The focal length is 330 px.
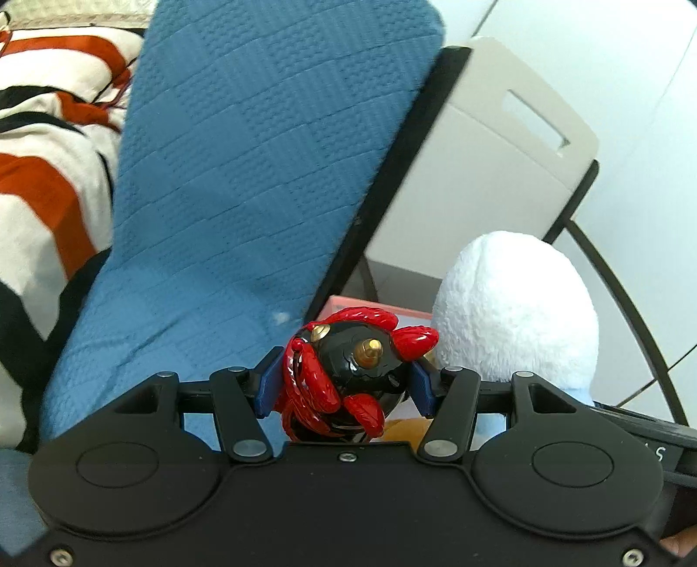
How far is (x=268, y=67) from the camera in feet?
1.06

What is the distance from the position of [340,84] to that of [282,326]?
1.266ft

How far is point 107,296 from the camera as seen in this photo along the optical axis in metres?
0.43

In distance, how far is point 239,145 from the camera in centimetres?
38.1

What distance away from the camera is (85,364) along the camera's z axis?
1.116ft

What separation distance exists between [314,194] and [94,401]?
41.8 centimetres

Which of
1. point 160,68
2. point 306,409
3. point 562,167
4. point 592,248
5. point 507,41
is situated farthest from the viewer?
point 507,41

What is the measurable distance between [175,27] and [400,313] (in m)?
0.53

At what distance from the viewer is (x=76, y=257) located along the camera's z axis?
1.275 feet

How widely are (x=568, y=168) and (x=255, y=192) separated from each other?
1.564 feet

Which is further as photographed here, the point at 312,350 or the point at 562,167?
the point at 562,167

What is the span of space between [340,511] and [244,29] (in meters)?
0.42

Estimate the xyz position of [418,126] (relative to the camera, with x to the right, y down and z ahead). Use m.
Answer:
(0.083, -0.174, 0.351)

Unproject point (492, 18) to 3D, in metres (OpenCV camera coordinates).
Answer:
(0.504, -0.891, 0.792)

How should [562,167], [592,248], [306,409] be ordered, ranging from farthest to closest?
[592,248] → [562,167] → [306,409]

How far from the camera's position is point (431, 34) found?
302 millimetres

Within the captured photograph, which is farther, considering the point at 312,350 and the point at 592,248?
the point at 592,248

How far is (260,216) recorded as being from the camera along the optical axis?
0.45 m

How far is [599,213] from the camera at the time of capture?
501 millimetres

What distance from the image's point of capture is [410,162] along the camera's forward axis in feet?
1.24

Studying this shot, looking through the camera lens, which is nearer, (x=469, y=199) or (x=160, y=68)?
(x=160, y=68)

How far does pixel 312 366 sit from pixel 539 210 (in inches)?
18.99

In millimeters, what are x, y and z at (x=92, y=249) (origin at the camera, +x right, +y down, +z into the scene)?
(-436, -45, 437)
